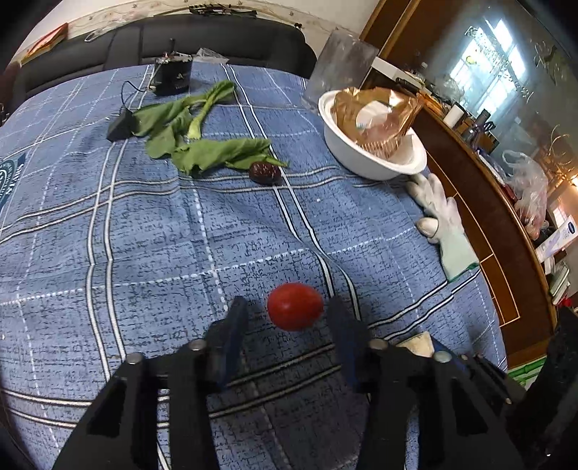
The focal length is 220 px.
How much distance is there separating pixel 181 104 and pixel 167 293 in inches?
8.37

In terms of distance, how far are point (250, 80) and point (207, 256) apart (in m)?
0.35

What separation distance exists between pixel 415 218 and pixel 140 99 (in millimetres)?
404

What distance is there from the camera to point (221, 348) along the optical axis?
0.244 feet

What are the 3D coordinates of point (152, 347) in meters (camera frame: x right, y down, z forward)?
(-0.076, 0.058, 0.098)

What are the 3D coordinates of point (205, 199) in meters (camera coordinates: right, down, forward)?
(-0.060, -0.032, 0.153)

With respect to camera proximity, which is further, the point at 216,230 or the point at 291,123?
the point at 291,123

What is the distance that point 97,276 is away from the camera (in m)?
0.10

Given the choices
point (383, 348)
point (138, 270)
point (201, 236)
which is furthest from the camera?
point (201, 236)

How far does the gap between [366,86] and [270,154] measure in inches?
37.99

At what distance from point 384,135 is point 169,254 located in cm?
24.2

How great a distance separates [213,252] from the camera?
0.14 m

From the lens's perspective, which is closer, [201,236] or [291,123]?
[201,236]

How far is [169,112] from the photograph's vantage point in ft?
0.62

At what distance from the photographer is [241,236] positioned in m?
0.15

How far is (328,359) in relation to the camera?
0.13m

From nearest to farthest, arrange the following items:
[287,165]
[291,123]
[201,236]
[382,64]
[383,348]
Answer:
1. [383,348]
2. [201,236]
3. [287,165]
4. [291,123]
5. [382,64]

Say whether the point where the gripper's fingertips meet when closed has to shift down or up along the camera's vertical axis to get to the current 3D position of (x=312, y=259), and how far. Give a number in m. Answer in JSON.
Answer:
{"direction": "up", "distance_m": 0.024}

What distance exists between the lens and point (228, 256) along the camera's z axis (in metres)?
0.14

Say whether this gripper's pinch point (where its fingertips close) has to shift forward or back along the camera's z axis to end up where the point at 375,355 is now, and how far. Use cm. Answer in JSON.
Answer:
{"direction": "back", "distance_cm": 6.1}

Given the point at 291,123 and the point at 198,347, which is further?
the point at 291,123

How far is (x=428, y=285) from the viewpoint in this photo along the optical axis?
188 mm

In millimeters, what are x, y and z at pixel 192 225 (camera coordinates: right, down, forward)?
(-64, -12, 140)

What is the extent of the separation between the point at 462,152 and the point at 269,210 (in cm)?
60.9

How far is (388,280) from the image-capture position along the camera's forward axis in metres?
0.18

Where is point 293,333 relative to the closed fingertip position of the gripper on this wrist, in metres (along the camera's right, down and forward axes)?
(0.004, 0.021, 0.001)

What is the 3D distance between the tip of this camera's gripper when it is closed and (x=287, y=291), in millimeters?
13
